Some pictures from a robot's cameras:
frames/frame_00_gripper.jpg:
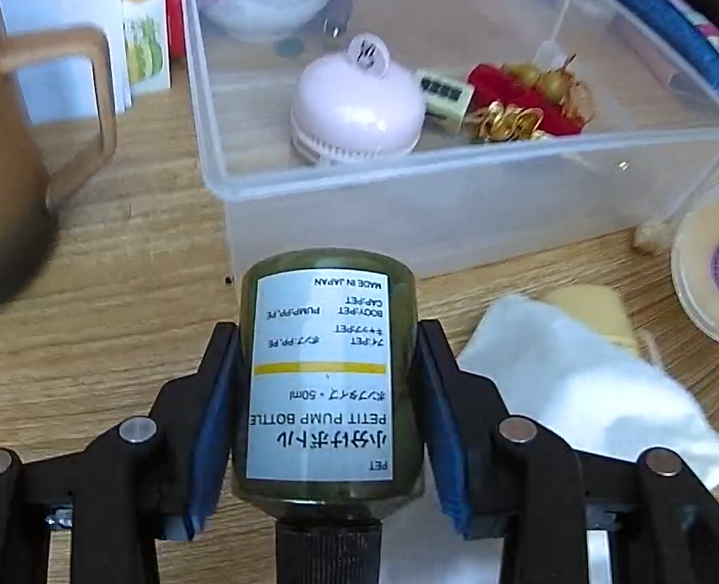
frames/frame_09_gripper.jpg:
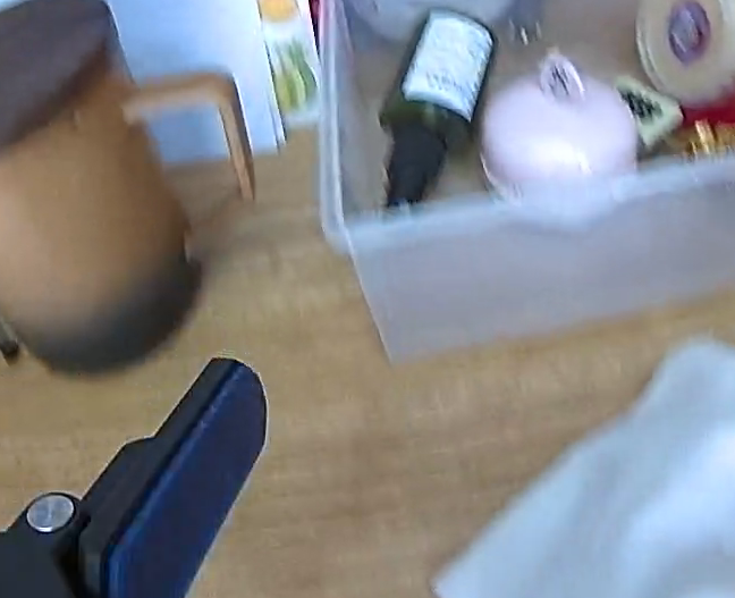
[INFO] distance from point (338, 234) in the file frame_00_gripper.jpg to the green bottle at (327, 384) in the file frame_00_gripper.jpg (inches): 2.8
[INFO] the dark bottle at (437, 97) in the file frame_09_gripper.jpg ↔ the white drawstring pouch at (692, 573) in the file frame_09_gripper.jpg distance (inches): 7.8
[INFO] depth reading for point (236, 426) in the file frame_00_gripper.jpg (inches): 3.8
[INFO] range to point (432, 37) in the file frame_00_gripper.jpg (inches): 10.9
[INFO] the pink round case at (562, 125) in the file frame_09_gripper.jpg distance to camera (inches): 9.5
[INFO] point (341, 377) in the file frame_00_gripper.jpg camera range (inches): 3.6
